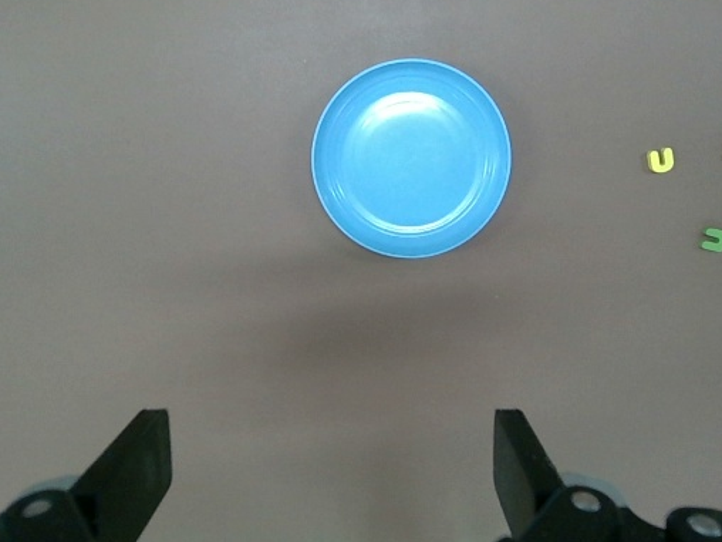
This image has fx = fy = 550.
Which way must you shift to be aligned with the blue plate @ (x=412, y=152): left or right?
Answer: right
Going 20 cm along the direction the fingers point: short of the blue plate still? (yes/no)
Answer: yes
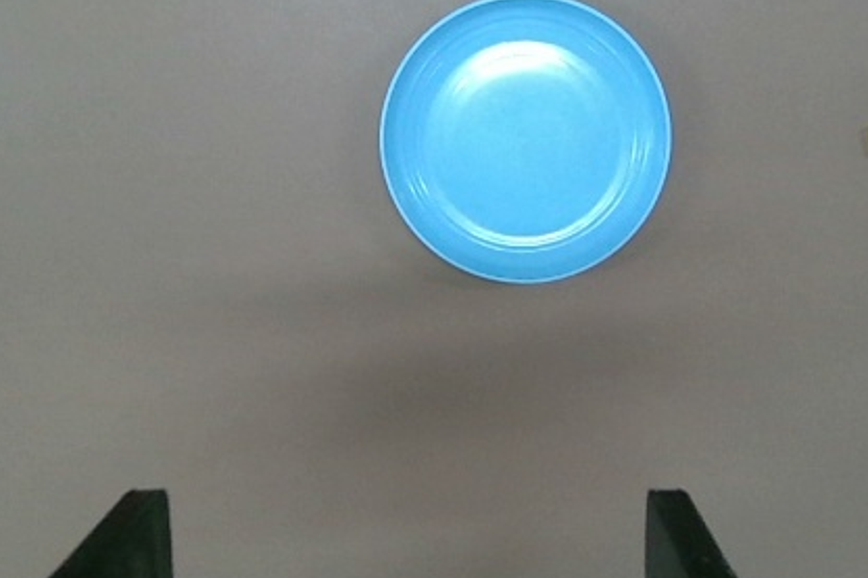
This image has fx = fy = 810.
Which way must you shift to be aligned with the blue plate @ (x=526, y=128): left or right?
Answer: right
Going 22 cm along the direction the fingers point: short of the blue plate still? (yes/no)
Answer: yes
